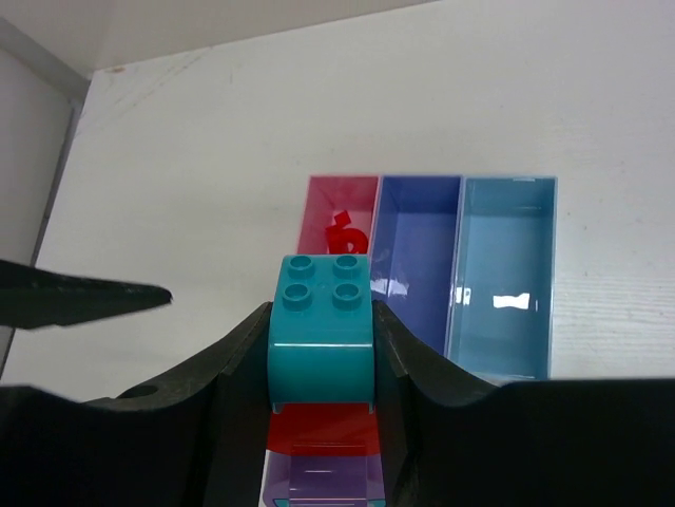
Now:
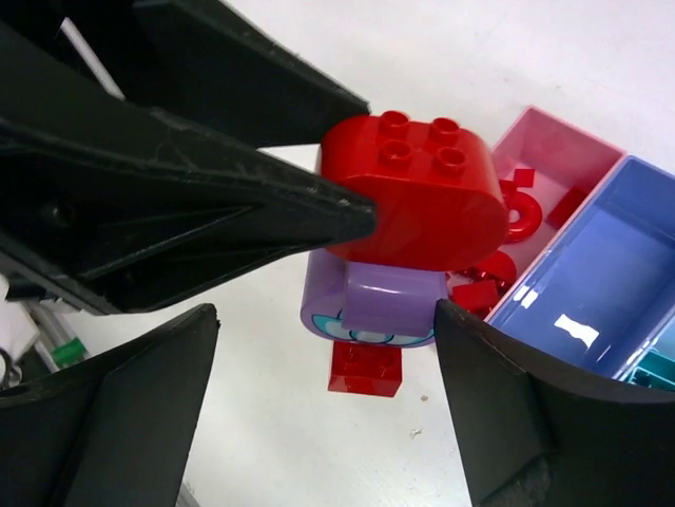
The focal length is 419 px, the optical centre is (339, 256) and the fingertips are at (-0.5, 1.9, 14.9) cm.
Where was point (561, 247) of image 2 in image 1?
[381, 251]
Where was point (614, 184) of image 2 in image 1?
[388, 196]
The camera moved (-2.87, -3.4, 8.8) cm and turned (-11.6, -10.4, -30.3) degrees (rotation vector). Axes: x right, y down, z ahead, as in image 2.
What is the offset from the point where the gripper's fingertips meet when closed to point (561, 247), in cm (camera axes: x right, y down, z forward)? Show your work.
Same point in image 1: (381, 251)
Lens distortion: small
Corrected for the turn = (381, 251) rotated by (11.6, 10.4, 30.3) degrees = (477, 211)
Parallax in x = 477 - 561 = -84 px
Pixels from centre = 477 - 339 = 138 px
Depth = (focal length * move right - pixels from centre * move ahead) / parallax = (419 * (-2.87) - 138 * 8.8) / (-84) = (-1202.53 - 1214.4) / (-84) = -2416.93 / (-84) = 28.8 cm
Right of the camera ~ 15.5 cm
Down from the camera ~ -0.6 cm
From the fingertips = (right, down, depth) - fingertips = (15.5, -0.6, 28.8) - (-0.5, 1.9, 14.9) = (16.0, -2.5, 13.9) cm
Between the fingers? no
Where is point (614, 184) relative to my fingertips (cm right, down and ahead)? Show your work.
Same point in image 1: (388, 196)
Lens distortion: small
Corrected for the turn = (388, 196) rotated by (11.6, 10.4, 30.3) degrees = (518, 162)
Parallax in x = 518 - 614 = -96 px
Pixels from centre = 518 - 339 = 179 px
Depth = (focal length * move right - pixels from centre * move ahead) / parallax = (419 * (-2.87) - 179 * 8.8) / (-96) = (-1202.53 - 1575.2) / (-96) = -2777.73 / (-96) = 28.9 cm
Right of the camera ~ 19.2 cm
Down from the camera ~ -5.1 cm
From the fingertips = (right, down, depth) - fingertips = (19.2, -5.1, 28.9) - (-0.5, 1.9, 14.9) = (19.7, -7.0, 14.0) cm
Between the fingers? no
